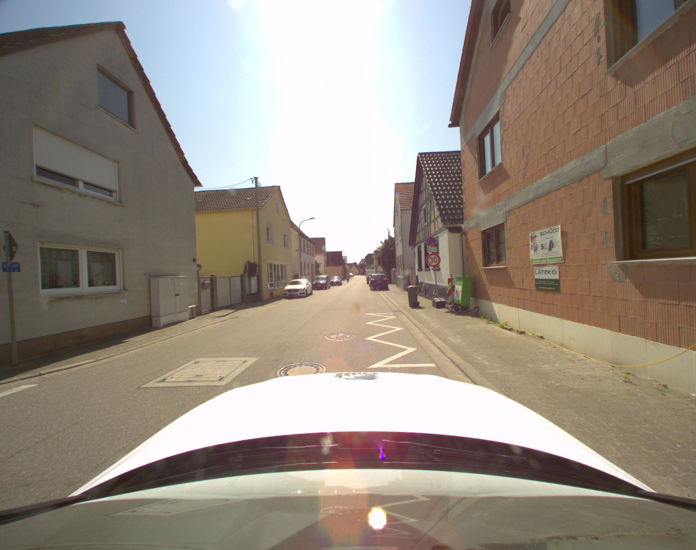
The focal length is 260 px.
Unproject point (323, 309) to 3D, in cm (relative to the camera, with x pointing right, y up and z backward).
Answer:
(-134, -164, -1210)

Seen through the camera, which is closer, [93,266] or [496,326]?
[496,326]

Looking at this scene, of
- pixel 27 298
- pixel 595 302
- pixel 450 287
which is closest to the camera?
pixel 595 302

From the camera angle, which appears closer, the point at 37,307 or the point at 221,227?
the point at 37,307

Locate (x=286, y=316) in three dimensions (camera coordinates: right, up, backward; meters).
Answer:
(-2.66, -1.70, -10.41)

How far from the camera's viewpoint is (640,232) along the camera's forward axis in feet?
12.3

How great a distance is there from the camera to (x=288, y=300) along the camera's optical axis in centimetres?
1891

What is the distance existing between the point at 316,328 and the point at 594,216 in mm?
6468

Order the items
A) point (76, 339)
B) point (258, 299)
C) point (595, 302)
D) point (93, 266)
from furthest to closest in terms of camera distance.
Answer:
point (258, 299) → point (93, 266) → point (76, 339) → point (595, 302)

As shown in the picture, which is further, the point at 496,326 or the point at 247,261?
the point at 247,261

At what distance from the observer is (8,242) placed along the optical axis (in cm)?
532

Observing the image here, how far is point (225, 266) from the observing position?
62.2ft

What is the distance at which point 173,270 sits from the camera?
33.6ft

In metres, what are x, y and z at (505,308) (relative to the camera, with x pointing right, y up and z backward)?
(4.14, -0.95, -7.08)

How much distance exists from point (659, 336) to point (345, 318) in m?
7.26

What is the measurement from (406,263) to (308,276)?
16.6 meters

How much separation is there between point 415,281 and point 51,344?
1596 centimetres

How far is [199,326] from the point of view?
9.14m

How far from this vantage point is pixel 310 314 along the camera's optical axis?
34.7 feet

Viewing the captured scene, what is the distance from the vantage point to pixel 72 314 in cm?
668

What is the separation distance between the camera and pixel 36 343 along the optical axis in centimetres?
595

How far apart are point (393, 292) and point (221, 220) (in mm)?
14142

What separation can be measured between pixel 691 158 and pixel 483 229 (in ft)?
17.4
